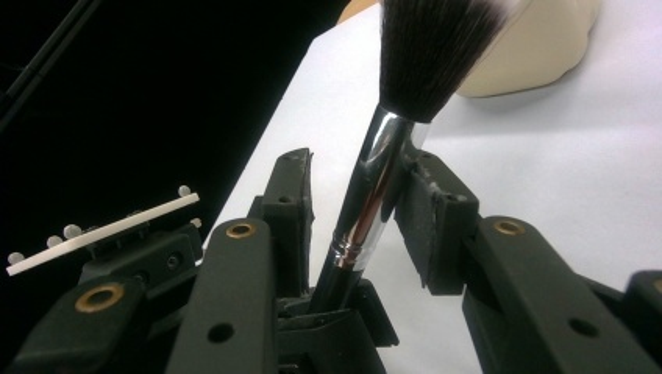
Please identify which of the spot at (231, 254) and the silver ferrule @ (367, 187) is nearest the camera.
Answer: The spot at (231, 254)
Give me the depth of the spot at (316, 314).
Answer: 4.1 inches
What's the 3D distance the spot at (459, 334) to the spot at (46, 47)?
Answer: 40.5 inches
How far away does the spot at (46, 47) sit from the point where this was shot?
Answer: 30.8 inches
Estimate the real-world distance between the silver ferrule @ (367, 187) and the spot at (66, 50).
Answer: 39.6 inches
Compute the depth of the spot at (66, 50) in camera coordinates.
Answer: 31.4 inches
How far from the spot at (316, 314) is the spot at (231, 254)?
Answer: 1.8 inches
What's the camera-distance offset of the spot at (545, 38) beyond the spot at (434, 282)?
Answer: 3.5 inches
